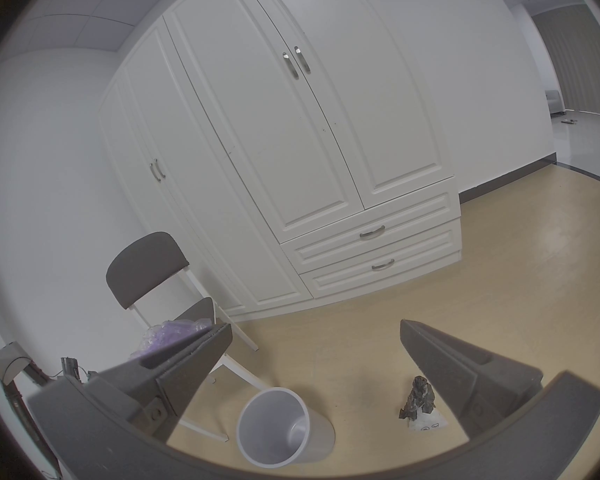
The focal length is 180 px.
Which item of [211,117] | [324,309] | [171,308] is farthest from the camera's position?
[171,308]

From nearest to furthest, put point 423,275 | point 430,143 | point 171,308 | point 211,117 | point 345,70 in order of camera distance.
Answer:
1. point 345,70
2. point 430,143
3. point 211,117
4. point 423,275
5. point 171,308

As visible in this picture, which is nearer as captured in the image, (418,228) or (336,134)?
(336,134)

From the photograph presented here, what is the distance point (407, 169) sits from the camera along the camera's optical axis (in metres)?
0.576

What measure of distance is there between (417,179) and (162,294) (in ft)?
5.384

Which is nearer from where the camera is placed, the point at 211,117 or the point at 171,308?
the point at 211,117

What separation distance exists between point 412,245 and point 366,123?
21.10 inches

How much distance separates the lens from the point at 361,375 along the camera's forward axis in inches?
21.87

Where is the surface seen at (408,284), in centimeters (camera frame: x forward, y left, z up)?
(80.2, -53.6, -22.5)

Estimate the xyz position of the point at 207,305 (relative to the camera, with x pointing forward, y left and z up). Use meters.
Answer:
(0.662, 0.369, -0.257)

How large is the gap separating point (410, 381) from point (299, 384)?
0.434 m

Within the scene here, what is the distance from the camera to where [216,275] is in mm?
1001

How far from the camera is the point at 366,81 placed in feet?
1.512

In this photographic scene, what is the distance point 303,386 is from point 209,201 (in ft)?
2.930

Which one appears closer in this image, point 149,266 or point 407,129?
point 407,129

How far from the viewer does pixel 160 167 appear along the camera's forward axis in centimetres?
73.6

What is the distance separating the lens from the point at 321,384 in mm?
600

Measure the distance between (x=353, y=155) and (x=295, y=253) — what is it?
0.483 meters

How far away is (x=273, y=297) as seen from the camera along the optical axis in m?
1.004

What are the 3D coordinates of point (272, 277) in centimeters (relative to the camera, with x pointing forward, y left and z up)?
(93.2, 14.5, -19.5)

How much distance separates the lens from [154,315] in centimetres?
98.8

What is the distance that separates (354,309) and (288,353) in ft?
1.306

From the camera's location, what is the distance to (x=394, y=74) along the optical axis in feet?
1.397
